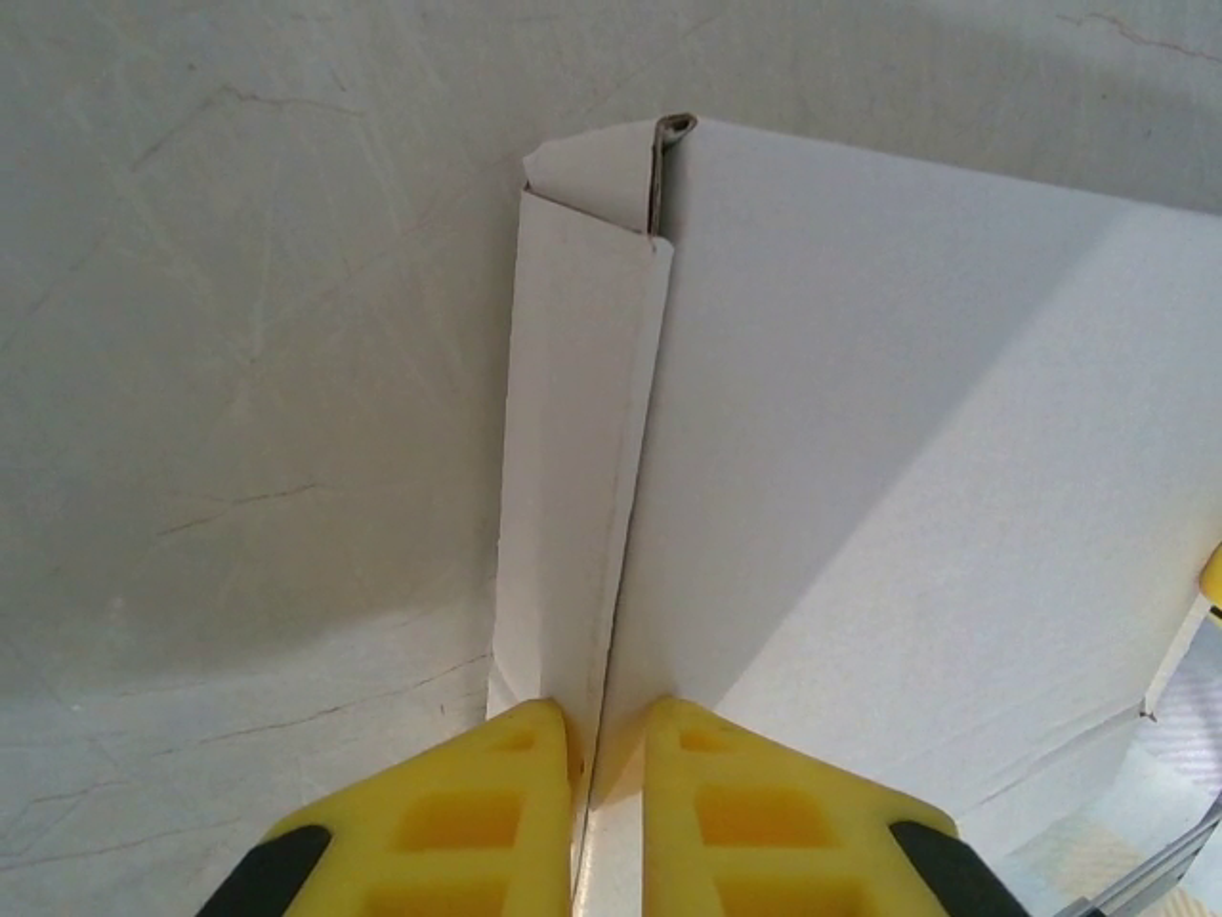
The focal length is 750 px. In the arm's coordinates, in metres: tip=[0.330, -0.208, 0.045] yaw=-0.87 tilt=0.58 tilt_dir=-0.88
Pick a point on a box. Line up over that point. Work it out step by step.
Box: at (863, 421)
Spot straight below the gripper: (535, 661)
Offset right in the picture ≈ 0.037 m
Offset up in the picture ≈ 0.036 m
Picture right, in the arm's axes = (cos(yaw), sin(yaw)) = (cos(-0.87), sin(-0.87)) = (0.645, -0.764)
Picture up, in the arm's axes = (-sin(yaw), cos(yaw)) = (0.764, 0.645)
Move = offset right × picture right + offset up × picture up = 0.037 × (0.645, -0.764) + 0.036 × (0.764, 0.645) = (0.051, -0.005) m
New position = tip + move = (0.330, -0.208) + (0.051, -0.005) = (0.381, -0.213) m
Distance to move = √(0.051² + (-0.005)²) = 0.051 m
Lined up before the move (within 0.02 m)? 0.051 ≥ 0.02, so no
